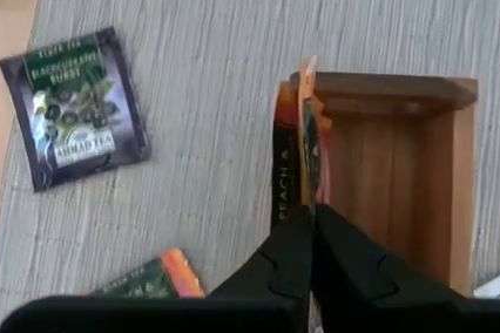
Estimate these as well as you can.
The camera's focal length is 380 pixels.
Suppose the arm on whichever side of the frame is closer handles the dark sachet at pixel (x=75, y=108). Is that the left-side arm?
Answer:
yes
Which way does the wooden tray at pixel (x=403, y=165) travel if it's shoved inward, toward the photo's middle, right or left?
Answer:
left
